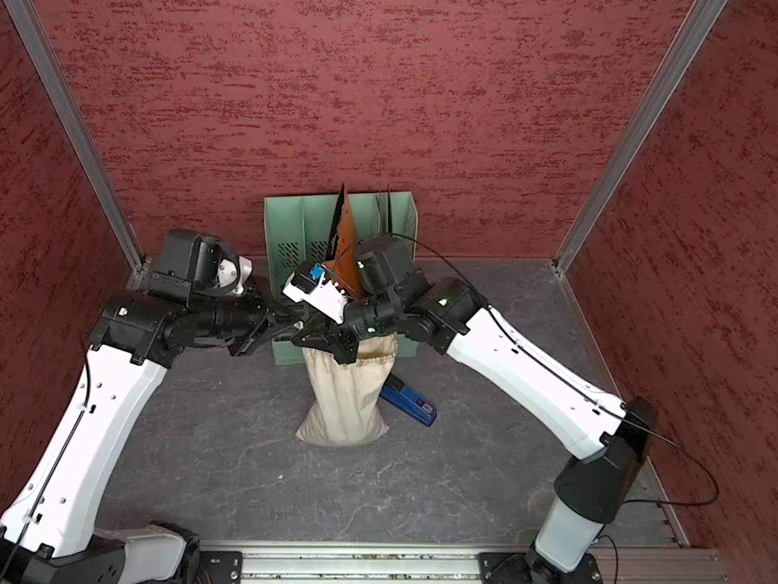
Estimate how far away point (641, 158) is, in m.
0.971
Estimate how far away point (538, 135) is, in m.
0.982
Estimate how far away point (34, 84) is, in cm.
85.0
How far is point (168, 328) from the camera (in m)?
0.442
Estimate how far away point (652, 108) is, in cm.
91.4
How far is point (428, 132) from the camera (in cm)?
97.8
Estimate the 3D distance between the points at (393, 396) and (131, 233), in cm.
80.6
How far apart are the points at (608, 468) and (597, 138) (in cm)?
83.4
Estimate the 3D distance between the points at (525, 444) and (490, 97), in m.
0.713
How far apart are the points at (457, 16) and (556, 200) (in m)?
0.537
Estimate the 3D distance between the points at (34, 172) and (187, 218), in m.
0.378
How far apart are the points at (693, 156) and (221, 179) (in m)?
0.974
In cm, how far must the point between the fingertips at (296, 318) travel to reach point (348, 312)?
8.8
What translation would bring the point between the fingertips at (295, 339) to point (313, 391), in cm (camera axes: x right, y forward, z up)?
2.7, 5.2, -9.1
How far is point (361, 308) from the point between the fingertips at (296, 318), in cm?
10.9
